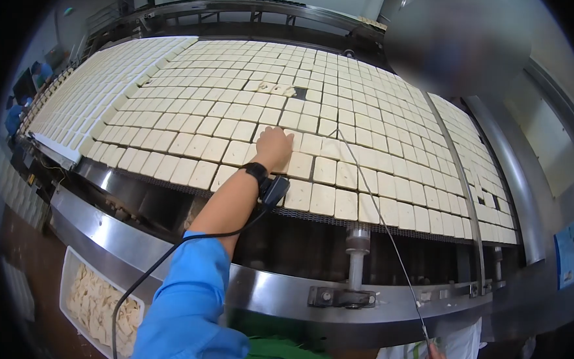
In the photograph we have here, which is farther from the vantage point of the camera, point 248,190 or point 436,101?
point 436,101

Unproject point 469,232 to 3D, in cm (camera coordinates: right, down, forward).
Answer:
(63.7, 17.7, 46.7)

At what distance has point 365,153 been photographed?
1.873 ft

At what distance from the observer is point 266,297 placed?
0.50m

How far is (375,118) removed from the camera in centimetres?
69.0

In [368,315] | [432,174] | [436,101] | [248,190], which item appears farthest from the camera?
[436,101]

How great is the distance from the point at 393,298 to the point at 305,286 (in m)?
0.31

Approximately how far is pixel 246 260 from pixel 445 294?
1.29 meters

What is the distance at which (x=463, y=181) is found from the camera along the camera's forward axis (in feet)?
1.95

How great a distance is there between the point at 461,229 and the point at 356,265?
0.43 m

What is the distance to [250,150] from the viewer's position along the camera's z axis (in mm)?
538

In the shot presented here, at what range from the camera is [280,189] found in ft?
1.26

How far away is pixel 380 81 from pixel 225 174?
0.92m

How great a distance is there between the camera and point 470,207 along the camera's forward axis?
50.3 centimetres

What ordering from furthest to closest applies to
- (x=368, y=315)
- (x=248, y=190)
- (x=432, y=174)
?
1. (x=432, y=174)
2. (x=368, y=315)
3. (x=248, y=190)

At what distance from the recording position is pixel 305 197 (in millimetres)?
476

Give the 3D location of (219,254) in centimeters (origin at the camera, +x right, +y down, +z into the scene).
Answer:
(-9.3, 10.0, 24.7)

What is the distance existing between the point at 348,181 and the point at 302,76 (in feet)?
1.81

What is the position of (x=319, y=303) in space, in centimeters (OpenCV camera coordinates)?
(7.3, 29.0, 40.1)

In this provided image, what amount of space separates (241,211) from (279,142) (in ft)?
0.67

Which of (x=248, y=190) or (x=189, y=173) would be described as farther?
(x=189, y=173)

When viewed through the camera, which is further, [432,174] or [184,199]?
[184,199]

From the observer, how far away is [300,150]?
55.1cm
